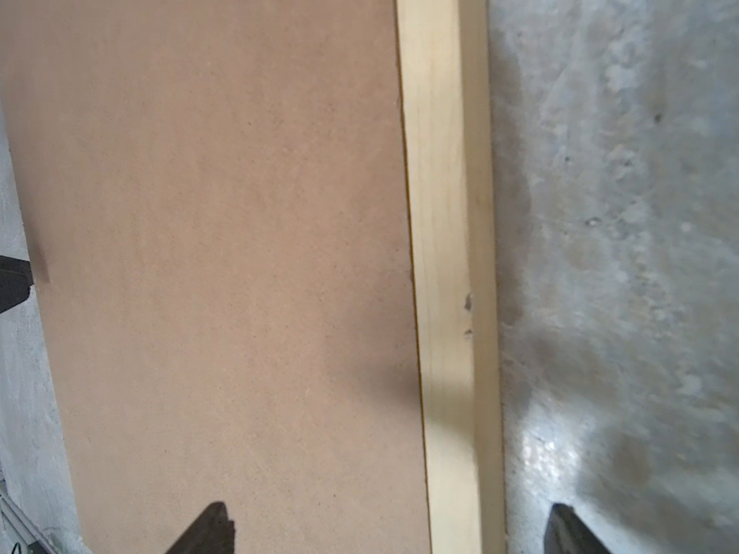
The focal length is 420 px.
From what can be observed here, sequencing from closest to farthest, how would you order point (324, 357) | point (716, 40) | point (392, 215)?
point (716, 40), point (392, 215), point (324, 357)

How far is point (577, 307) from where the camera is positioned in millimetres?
93

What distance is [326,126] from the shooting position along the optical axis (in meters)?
0.120

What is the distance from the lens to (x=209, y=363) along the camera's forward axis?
0.585ft

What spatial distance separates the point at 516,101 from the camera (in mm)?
96

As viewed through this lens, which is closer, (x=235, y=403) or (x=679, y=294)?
(x=679, y=294)

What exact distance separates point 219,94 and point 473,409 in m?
0.126

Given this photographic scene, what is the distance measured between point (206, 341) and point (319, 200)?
0.086 meters

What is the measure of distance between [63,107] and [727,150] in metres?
0.289

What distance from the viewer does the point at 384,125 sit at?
0.358 ft

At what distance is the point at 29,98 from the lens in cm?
27.6

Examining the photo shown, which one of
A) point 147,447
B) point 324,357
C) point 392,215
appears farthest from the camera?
point 147,447

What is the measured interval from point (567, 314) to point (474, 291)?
2.2 centimetres

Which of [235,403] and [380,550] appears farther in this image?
[235,403]

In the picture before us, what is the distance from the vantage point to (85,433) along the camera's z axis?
0.995ft

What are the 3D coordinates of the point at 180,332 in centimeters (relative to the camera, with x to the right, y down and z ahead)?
(-8.2, 2.3, 19.1)

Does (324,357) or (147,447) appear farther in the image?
(147,447)

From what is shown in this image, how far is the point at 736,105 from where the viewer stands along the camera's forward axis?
72mm

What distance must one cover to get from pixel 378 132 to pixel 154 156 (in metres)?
0.118

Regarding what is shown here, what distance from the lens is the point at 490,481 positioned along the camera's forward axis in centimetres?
10.7

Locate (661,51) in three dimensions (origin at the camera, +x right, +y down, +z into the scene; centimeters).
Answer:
(5.5, -4.0, 7.8)

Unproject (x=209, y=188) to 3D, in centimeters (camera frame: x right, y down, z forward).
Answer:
(-5.8, -3.0, 16.0)

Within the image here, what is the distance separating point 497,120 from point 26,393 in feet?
1.808
